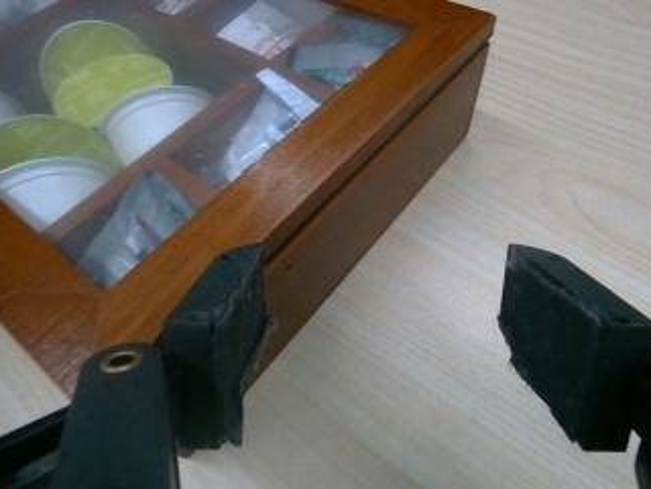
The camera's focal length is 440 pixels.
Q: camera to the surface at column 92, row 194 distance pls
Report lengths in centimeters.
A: Close to 15.3cm.
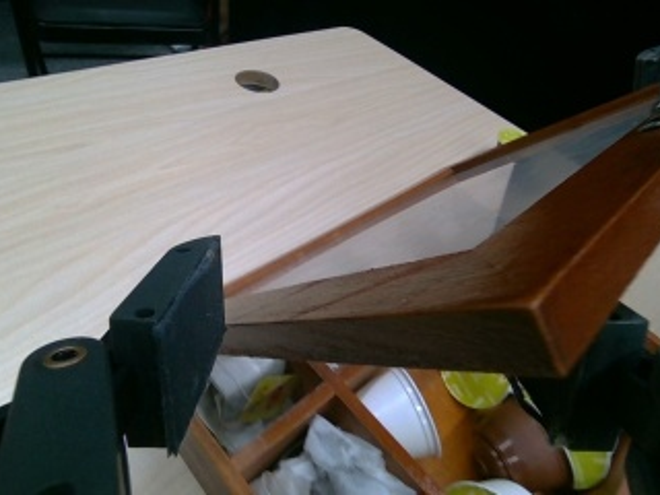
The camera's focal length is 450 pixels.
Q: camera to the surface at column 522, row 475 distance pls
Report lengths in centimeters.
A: Close to 22.2cm.
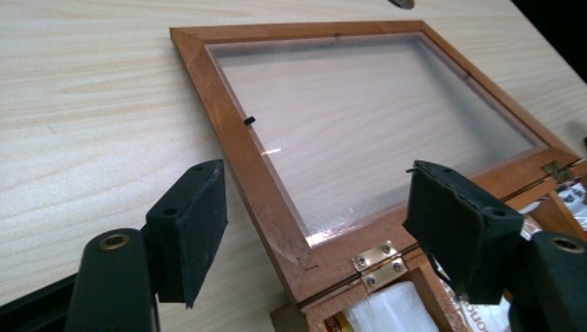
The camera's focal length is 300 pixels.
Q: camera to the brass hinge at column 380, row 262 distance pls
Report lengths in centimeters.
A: Close to 13.7cm.
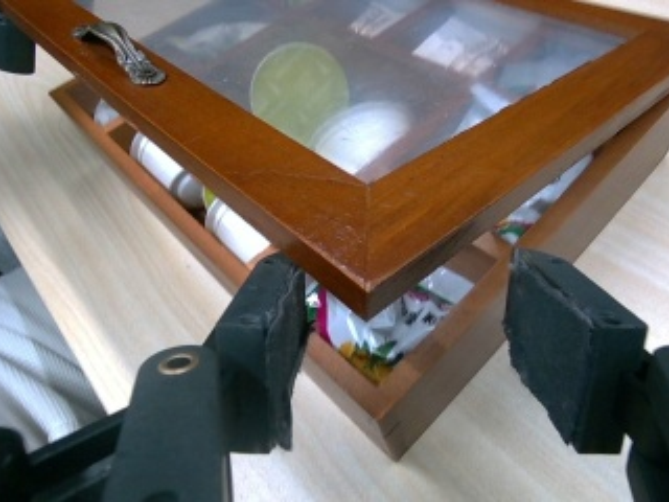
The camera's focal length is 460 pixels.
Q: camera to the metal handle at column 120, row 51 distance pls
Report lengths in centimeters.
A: Close to 16.6cm.
